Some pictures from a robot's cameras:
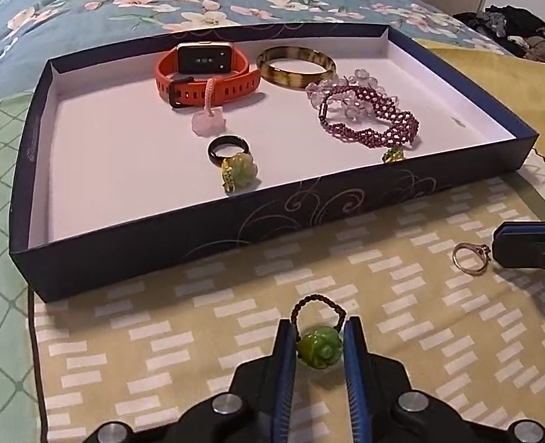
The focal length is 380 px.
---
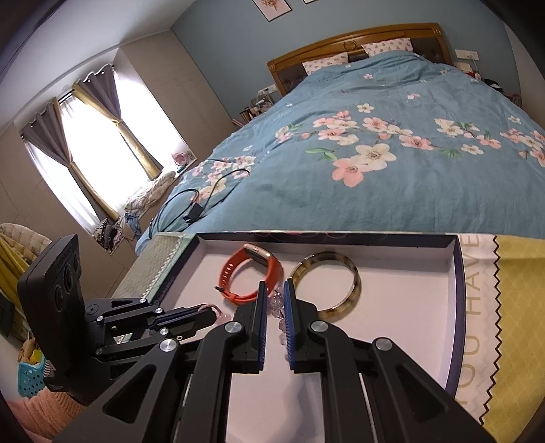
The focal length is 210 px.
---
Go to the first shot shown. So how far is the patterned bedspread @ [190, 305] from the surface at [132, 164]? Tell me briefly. I'd say 94mm.
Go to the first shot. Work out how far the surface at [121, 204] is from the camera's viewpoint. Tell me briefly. Roughly 176mm from the viewpoint.
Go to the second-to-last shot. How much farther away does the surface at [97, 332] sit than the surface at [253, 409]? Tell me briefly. Around 51mm, I think.
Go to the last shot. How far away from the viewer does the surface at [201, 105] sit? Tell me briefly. Roughly 2160mm.
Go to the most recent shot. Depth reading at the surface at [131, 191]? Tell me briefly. Maybe 2022mm.
